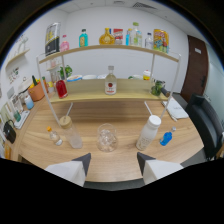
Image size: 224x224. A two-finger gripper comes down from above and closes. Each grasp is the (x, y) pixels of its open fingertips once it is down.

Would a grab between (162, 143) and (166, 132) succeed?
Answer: No

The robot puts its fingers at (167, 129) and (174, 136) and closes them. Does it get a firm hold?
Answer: Yes

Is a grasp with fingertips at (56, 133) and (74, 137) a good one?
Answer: No

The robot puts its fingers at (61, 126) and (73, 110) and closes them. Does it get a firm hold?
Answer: No

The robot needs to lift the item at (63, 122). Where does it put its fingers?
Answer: [[60, 131], [76, 123]]

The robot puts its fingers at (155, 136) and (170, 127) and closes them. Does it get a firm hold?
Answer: No

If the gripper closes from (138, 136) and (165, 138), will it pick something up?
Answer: No

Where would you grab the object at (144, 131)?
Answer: [[142, 123], [160, 132]]

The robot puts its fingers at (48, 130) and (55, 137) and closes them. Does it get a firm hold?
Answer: Yes

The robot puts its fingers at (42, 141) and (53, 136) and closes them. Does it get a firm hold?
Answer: No

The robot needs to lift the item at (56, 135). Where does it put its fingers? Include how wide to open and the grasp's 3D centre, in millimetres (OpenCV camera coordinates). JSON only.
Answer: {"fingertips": [[46, 139], [57, 127]], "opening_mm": 69, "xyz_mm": [-234, 81, 273]}

